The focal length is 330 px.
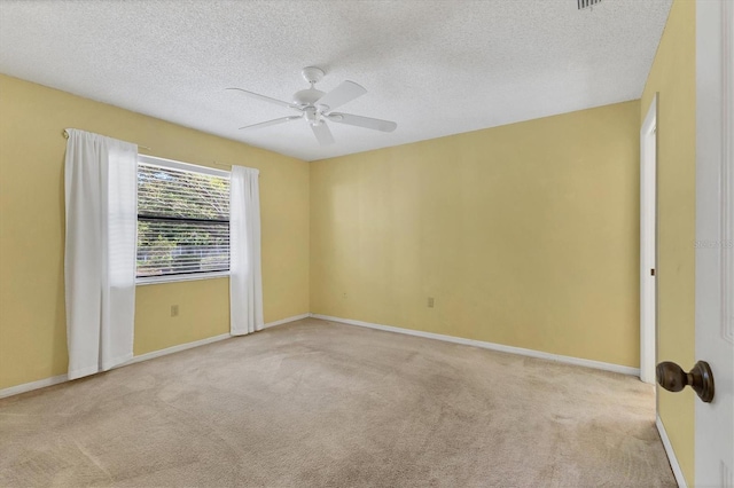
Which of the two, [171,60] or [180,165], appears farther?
[180,165]

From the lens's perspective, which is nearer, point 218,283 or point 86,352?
point 86,352

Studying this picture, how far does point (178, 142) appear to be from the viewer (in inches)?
150

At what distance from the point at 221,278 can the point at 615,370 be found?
14.7 ft

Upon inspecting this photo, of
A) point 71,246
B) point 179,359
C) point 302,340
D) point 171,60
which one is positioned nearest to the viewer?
point 171,60

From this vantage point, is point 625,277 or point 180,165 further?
point 180,165

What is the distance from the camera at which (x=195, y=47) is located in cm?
224

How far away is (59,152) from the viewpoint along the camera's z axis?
2.96 m

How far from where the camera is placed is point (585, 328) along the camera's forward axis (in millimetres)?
3312

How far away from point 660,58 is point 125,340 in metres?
5.00

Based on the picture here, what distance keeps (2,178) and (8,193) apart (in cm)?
12

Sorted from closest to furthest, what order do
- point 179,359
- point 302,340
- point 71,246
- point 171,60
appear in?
point 171,60, point 71,246, point 179,359, point 302,340

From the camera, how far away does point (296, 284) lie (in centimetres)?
533

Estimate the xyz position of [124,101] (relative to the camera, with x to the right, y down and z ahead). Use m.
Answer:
(-2.31, -1.36, 3.14)

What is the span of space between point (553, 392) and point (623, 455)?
2.58 feet

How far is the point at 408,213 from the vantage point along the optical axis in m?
4.47

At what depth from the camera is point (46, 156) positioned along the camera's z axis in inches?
113

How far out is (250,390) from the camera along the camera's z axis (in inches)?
110

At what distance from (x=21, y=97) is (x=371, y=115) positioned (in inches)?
118

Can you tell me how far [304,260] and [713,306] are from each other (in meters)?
5.19

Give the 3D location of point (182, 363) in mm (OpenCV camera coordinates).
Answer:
(-1891, 1231, 3391)

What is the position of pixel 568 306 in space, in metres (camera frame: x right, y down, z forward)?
(2.07, 0.64, 3.39)

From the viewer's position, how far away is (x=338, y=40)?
85.9 inches
